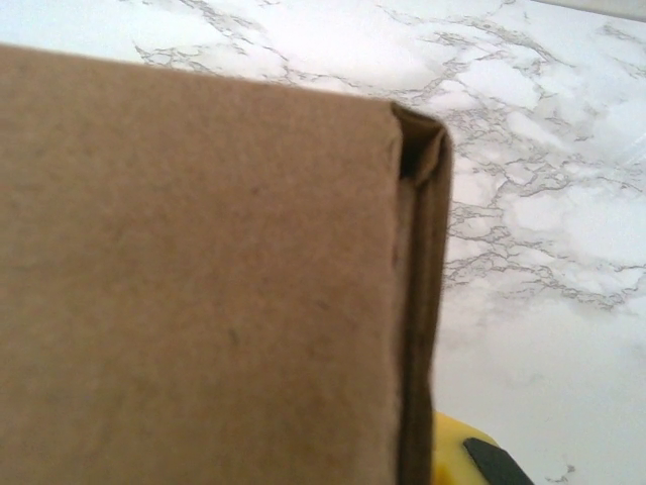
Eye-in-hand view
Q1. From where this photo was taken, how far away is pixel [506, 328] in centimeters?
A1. 20.3

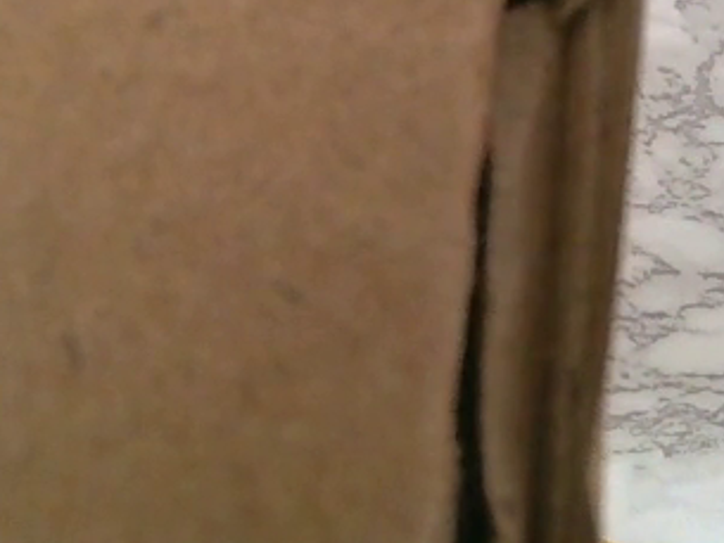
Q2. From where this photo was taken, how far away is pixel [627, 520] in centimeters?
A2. 18.7

